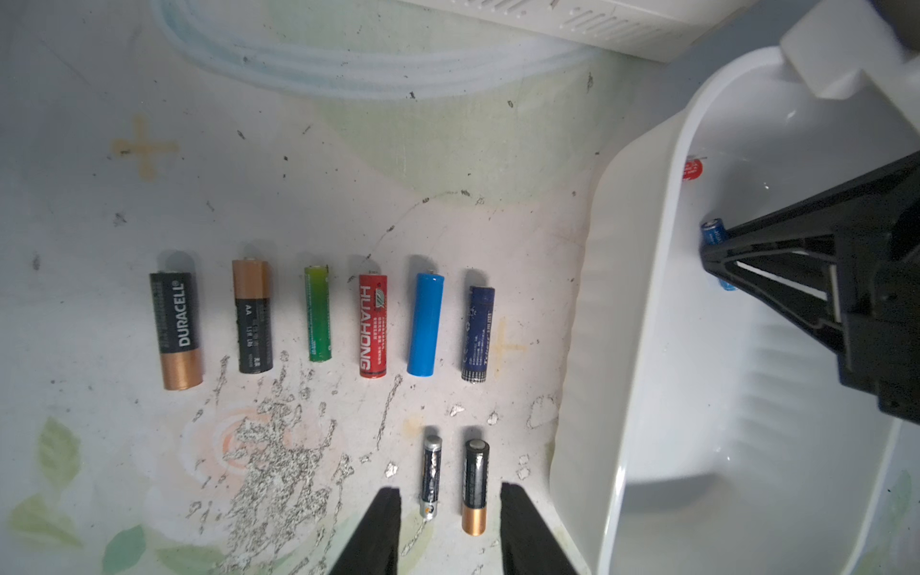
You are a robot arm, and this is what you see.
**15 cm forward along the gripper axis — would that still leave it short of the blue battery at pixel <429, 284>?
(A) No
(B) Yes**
A

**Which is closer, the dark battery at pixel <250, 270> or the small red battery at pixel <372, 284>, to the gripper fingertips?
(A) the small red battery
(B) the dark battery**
A

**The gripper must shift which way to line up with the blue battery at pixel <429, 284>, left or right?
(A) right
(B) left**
B

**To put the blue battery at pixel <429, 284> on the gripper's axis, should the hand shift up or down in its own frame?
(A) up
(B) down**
A

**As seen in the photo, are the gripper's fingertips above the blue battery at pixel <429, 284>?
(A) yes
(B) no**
B

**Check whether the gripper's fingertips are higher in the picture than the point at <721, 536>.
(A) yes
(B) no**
A

